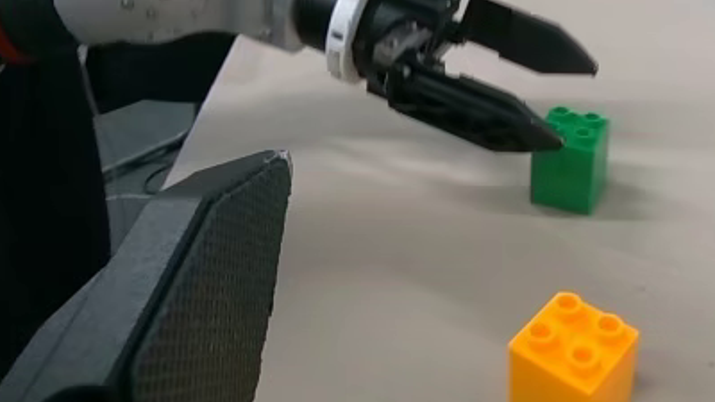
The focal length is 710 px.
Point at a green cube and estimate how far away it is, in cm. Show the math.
Location: (567, 159)
Edge pixels: (560, 209), (579, 112)
Apparent size = √((579 − 560)² + (209 − 112)²) = 99 px
Real size ≈ 4.7 cm
Depth = focal length × real size / apparent size = 710 × 4.7 / 99 = 33.7 cm
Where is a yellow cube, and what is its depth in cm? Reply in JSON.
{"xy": [572, 374], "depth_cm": 21.1}
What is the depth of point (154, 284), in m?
0.06
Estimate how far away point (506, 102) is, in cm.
31.1
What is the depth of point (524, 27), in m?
0.37
